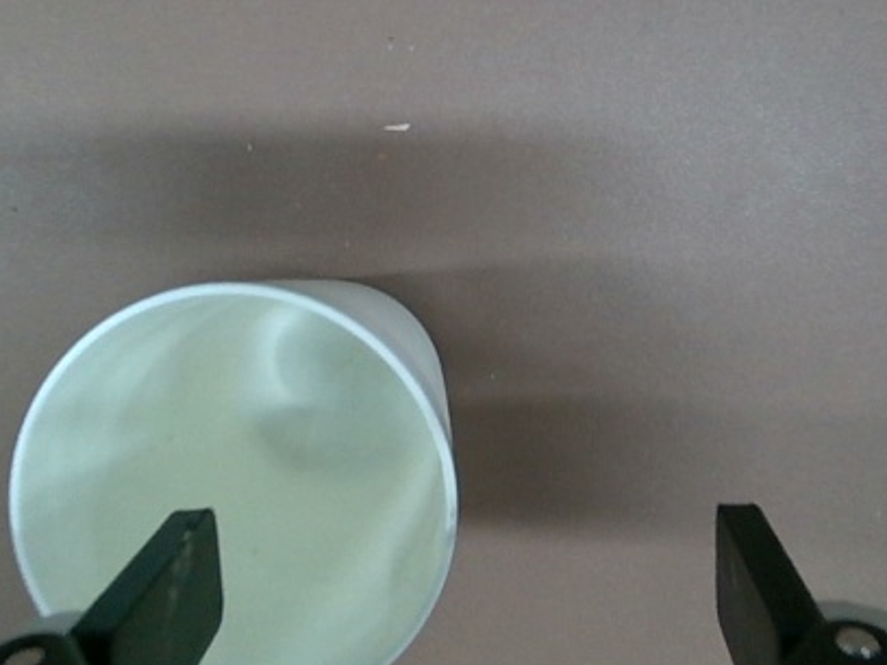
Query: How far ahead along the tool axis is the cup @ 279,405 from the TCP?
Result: 0.058 m
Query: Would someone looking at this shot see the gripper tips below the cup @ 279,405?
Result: Yes
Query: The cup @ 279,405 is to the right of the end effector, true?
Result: No
